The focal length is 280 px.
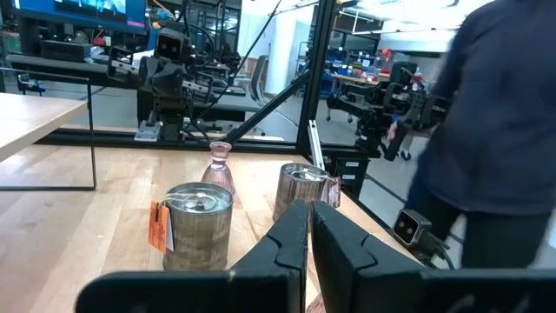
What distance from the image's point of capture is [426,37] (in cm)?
400.8

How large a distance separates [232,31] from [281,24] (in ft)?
2.520

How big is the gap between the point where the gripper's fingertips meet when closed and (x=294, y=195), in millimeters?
316

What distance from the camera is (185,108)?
695 mm

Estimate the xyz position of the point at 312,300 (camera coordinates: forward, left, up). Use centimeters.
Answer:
(31.2, -3.6, -15.6)

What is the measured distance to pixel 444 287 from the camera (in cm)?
3.5

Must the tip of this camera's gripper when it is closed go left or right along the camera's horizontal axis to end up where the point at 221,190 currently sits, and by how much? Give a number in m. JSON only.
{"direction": "left", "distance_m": 0.082}

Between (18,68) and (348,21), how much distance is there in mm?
4175

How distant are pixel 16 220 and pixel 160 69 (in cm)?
30.9

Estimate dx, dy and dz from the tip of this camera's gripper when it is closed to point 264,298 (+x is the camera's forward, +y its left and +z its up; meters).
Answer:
(-0.074, 0.012, 0.001)

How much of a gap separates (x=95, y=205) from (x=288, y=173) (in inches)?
11.76

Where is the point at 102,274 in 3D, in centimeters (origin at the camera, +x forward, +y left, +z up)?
(30.6, 19.5, -12.6)

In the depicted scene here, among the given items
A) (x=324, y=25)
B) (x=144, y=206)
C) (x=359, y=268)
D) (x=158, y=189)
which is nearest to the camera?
(x=359, y=268)

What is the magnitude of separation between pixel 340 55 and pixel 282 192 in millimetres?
4282

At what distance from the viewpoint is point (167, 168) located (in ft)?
1.938

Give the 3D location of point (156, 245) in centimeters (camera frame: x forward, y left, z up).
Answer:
(30.8, 13.6, -9.4)

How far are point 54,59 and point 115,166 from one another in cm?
62.6

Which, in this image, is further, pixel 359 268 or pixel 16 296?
pixel 16 296

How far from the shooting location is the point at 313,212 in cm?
9.5

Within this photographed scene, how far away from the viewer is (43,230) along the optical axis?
35.4 cm

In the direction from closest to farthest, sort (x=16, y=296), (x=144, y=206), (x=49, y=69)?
(x=16, y=296) → (x=144, y=206) → (x=49, y=69)

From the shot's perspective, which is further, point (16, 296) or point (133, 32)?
point (133, 32)

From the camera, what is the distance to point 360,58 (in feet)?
13.831

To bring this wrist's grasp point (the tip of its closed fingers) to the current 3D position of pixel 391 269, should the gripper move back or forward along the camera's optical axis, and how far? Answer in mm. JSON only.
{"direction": "back", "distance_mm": 52}

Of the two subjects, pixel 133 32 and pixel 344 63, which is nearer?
pixel 133 32

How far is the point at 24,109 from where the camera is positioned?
334 mm

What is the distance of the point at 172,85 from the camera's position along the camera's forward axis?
522 mm
